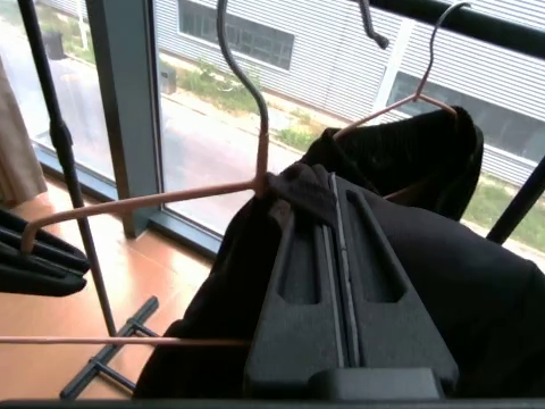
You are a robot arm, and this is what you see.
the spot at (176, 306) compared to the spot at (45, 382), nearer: the spot at (45, 382)
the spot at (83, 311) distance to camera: 122 cm
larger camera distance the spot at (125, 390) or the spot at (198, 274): the spot at (198, 274)
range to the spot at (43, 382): 107 cm
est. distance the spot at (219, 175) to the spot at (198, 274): 38 cm
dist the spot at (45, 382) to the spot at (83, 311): 22 cm
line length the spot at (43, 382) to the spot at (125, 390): 22 cm
